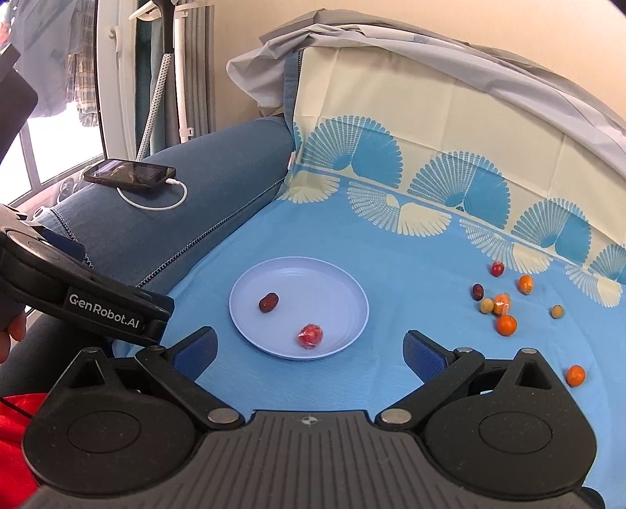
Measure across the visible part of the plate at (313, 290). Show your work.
Actual span ≈ 19.8 cm
Opposite edges: (229, 308), (368, 308)
Span in pixels = 368 - 229 = 139 px
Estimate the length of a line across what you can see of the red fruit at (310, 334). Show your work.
Actual span ≈ 3.3 cm
Opposite edges: (303, 346), (317, 325)
Span in pixels = √((317 - 303)² + (346 - 325)²) = 25 px
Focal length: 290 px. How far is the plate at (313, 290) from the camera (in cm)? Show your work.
Depth = focal length · actual span / span in pixels = 290 · 19.8 / 139 = 41.3 cm
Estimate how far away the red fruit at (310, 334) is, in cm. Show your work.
Depth = focal length · actual span / span in pixels = 290 · 3.3 / 25 = 38.3 cm
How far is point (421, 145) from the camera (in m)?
0.642
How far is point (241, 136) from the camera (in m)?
0.618
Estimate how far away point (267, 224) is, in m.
0.599
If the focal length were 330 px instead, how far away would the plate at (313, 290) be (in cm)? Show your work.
Depth = focal length · actual span / span in pixels = 330 · 19.8 / 139 = 47.0 cm
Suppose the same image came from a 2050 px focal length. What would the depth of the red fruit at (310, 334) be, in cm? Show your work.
Depth = focal length · actual span / span in pixels = 2050 · 3.3 / 25 = 270.6 cm
